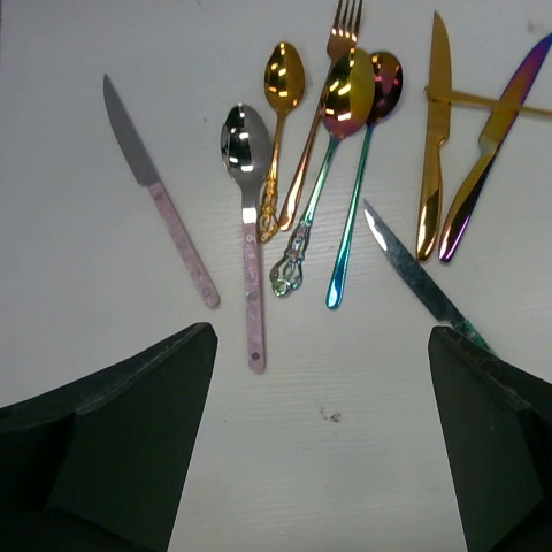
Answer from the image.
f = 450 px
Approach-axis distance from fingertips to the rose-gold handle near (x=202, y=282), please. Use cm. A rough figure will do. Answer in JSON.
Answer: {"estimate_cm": 14}
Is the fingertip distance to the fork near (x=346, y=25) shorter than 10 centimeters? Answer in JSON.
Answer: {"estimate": false}
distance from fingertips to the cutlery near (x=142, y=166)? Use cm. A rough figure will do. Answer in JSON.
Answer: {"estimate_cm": 30}
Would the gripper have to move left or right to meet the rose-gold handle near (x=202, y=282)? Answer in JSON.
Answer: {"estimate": "left"}
